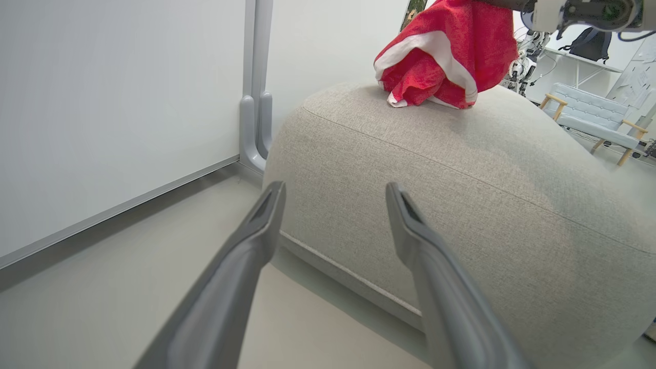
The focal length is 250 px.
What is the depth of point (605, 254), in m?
0.25
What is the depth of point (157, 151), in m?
0.46
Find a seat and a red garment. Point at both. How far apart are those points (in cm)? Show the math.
Seat: pixel (584, 111), depth: about 185.9 cm
Red garment: pixel (447, 58), depth: about 33.5 cm
Offset across the image: about 184.6 cm
Depth offset = 185.9 - 33.5 = 152.4 cm
Distance = sqrt(offset across the image^2 + depth offset^2) = sqrt(184.6^2 + 152.4^2) = 239.4 cm
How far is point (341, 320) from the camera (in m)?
0.44
